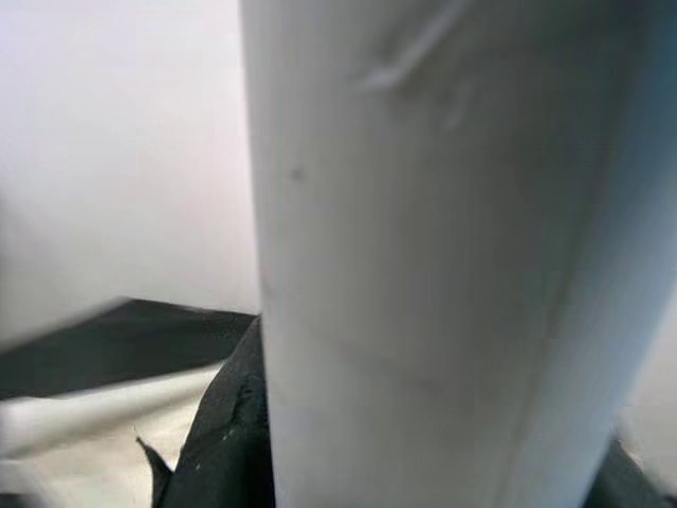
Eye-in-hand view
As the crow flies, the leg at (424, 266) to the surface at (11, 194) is 977 mm.
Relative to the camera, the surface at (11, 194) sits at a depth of 791 mm.
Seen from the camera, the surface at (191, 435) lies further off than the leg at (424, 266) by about 23 mm.
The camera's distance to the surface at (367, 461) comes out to 54 mm.
